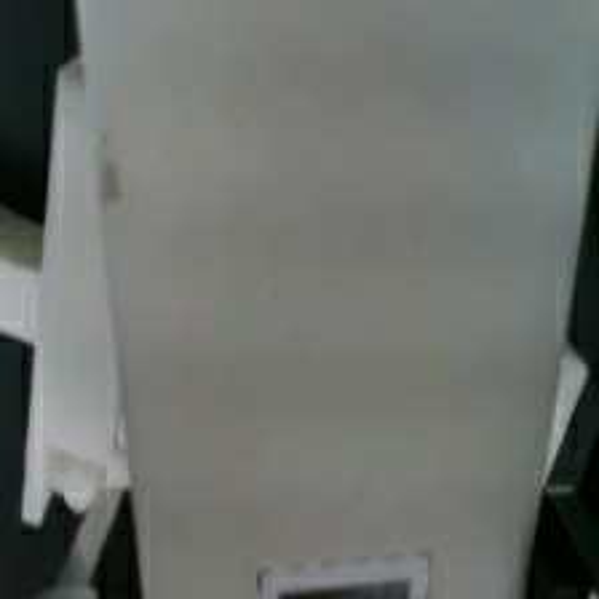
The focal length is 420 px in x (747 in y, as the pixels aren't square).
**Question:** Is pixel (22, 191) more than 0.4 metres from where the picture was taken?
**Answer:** no

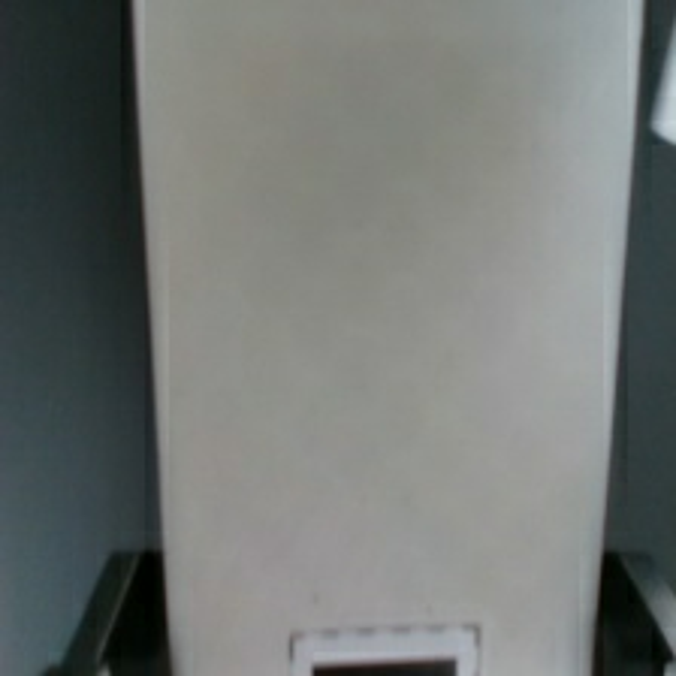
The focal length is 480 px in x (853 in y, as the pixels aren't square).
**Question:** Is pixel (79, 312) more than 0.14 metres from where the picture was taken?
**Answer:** no

